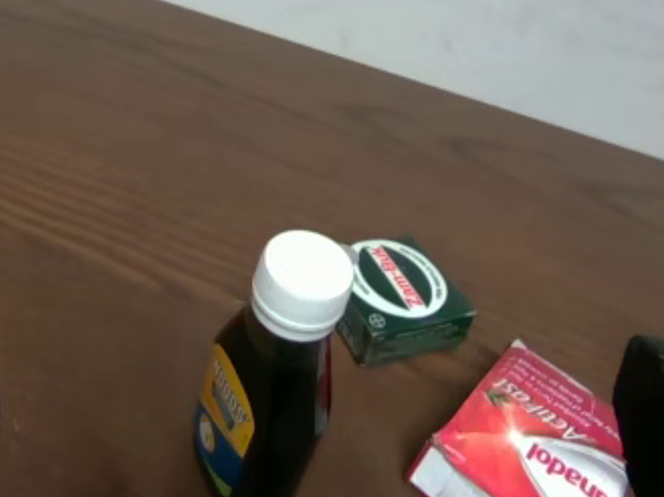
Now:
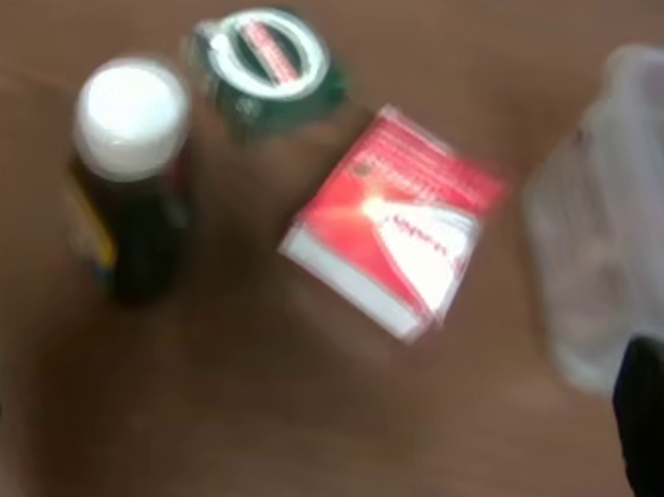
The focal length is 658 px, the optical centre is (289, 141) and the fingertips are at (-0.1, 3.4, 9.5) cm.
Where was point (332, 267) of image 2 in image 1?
out of view
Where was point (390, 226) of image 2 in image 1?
[537, 458]
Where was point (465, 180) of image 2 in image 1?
[611, 420]
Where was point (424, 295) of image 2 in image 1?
out of view
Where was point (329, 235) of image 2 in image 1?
[471, 462]
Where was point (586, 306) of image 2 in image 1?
out of view
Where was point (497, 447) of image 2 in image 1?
out of view
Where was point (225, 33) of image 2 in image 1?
[356, 254]
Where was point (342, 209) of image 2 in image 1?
[483, 434]
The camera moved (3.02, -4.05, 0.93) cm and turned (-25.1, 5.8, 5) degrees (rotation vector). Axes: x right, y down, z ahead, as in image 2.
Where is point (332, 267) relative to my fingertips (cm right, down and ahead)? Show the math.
Same point in image 1: out of view, so can't triangulate
Depth ~ 28.1 cm
Right of the camera = (x - centre x) * depth / focal length = (332 - 289) * 28.1 / 658 = 1.8 cm
Down from the camera = (y - centre y) * depth / focal length = (267 - 141) * 28.1 / 658 = 5.4 cm
Offset = (right, down, depth) - fingertips = (1.8, 5.4, 28.1) - (-0.1, 3.4, 9.5) = (1.9, 2.0, 18.6) cm
Between the fingers? no
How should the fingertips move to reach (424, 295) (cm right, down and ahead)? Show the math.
Same point in image 1: out of view, so can't triangulate
Depth ~ 26.4 cm
Right of the camera = (x - centre x) * depth / focal length = (424 - 289) * 26.4 / 658 = 5.4 cm
Down from the camera = (y - centre y) * depth / focal length = (295 - 141) * 26.4 / 658 = 6.2 cm
Offset = (right, down, depth) - fingertips = (5.4, 6.2, 26.4) - (-0.1, 3.4, 9.5) = (5.5, 2.8, 16.9) cm
Between the fingers? no
